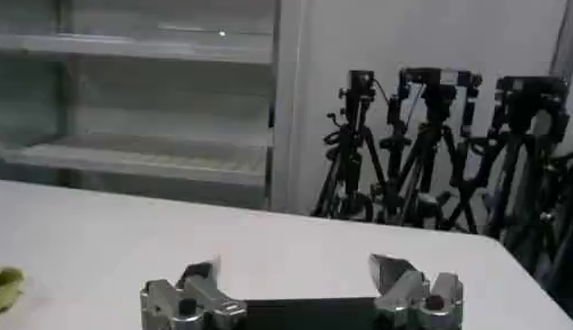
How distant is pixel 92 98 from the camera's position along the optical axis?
1.566 m

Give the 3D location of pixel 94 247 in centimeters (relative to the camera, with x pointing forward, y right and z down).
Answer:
(52.5, -27.0, 11.6)

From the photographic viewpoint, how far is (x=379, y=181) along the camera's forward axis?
1281 mm

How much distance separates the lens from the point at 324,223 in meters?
0.648

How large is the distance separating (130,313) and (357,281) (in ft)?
0.896

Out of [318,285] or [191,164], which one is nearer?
[318,285]

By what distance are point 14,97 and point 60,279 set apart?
116.2cm

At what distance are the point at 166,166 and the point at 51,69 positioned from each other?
28.54 inches

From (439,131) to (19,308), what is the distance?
3.922ft

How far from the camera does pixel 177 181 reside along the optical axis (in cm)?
156.5

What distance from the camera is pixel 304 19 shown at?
1564 mm

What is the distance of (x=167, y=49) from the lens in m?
1.119

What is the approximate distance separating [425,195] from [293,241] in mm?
868

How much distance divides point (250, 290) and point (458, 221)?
4.156ft

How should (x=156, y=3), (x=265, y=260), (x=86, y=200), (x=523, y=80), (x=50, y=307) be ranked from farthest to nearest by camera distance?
1. (x=156, y=3)
2. (x=523, y=80)
3. (x=86, y=200)
4. (x=265, y=260)
5. (x=50, y=307)

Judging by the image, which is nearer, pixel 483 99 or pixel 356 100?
pixel 356 100

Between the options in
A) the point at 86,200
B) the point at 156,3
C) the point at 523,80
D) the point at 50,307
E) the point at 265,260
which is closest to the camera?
the point at 50,307

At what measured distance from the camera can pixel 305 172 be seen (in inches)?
64.83

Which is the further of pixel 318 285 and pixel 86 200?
pixel 86 200

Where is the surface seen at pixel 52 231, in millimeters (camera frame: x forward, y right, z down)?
(564, -354, 101)

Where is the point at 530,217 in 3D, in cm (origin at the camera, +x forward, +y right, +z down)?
(110.6, 73.2, 15.8)

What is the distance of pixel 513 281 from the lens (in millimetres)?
502

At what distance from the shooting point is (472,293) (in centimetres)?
46.8
